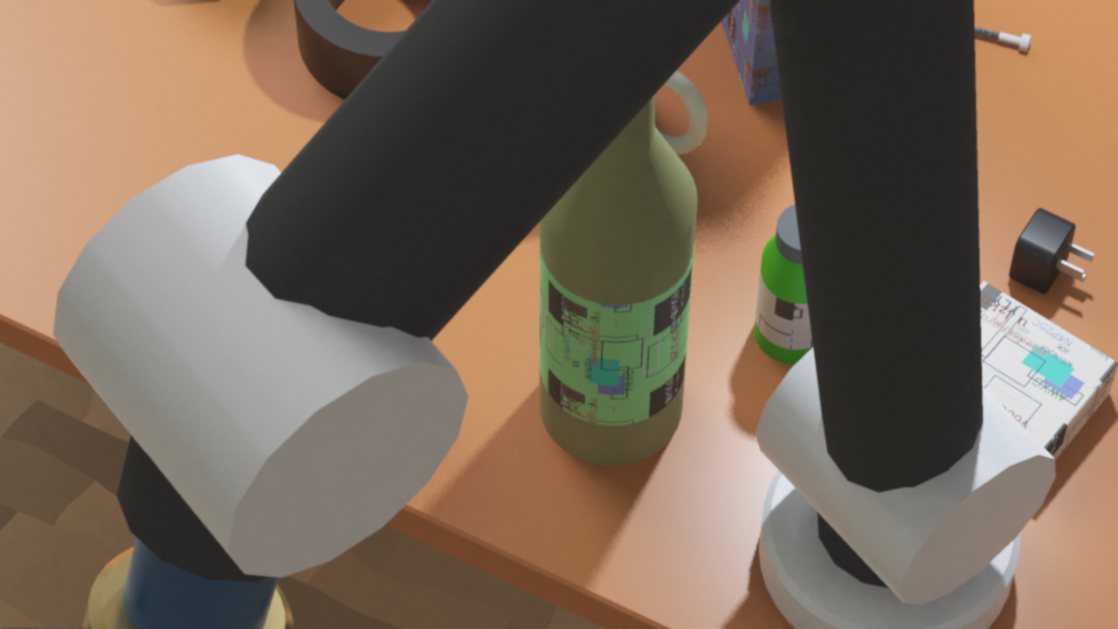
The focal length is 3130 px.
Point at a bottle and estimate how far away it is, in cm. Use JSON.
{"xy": [617, 300], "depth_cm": 150.8}
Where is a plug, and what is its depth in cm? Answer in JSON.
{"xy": [1045, 252], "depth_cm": 166.9}
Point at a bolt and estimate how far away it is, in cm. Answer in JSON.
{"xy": [1005, 38], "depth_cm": 178.9}
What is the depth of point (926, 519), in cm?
146.0
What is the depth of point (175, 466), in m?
1.048
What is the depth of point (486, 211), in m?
1.031
